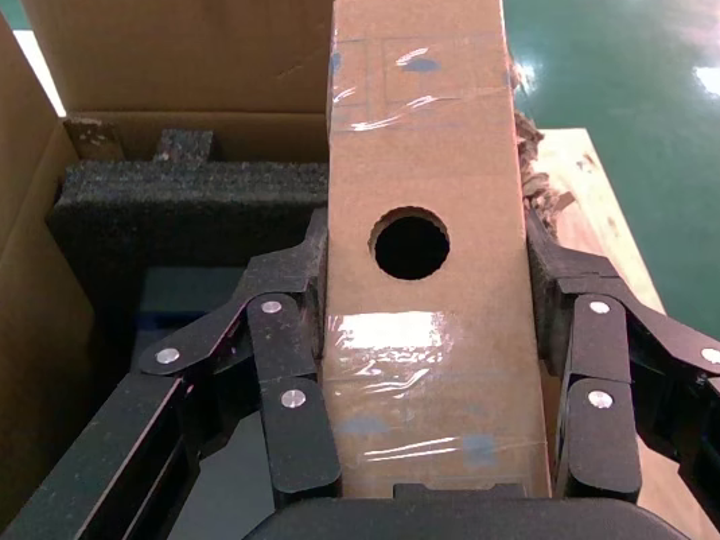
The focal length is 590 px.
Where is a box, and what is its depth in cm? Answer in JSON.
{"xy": [428, 344], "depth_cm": 13.5}
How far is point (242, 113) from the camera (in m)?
0.450
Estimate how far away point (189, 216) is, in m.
0.408
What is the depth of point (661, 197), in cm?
142.9
